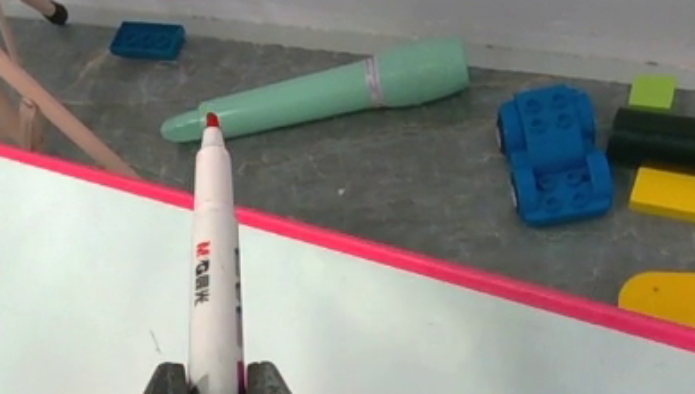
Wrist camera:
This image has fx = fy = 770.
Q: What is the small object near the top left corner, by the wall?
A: A blue toy brick
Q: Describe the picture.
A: A gripper holds a white marker with a red tip over a white board with a pink edge, with a long green object and colourful toy pieces on the grey floor beyond.
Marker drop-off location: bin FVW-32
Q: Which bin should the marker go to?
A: Bin FVW-32
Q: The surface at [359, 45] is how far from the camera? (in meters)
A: 0.644 m.
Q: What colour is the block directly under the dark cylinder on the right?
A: Yellow
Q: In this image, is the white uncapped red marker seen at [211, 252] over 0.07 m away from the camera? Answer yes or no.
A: Yes.
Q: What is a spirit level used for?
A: It is used to check whether a surface is level or plumb.
